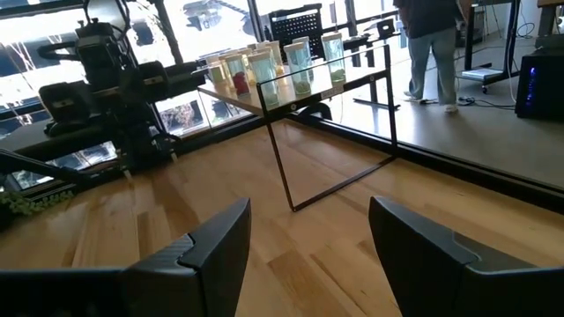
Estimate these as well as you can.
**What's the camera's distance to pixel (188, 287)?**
0.051 m

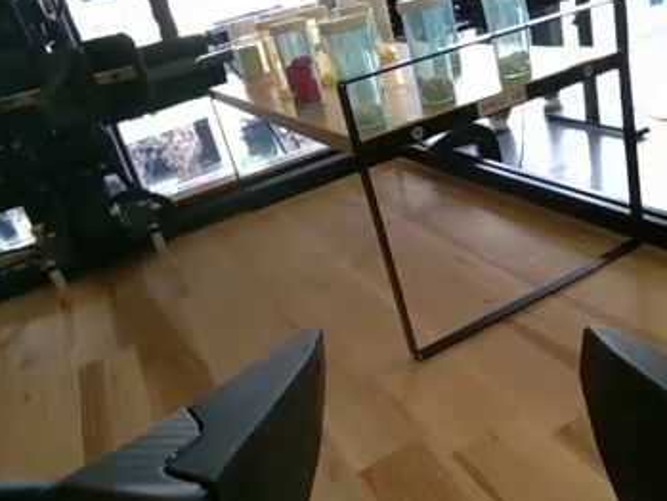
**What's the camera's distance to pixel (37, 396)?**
0.481 m

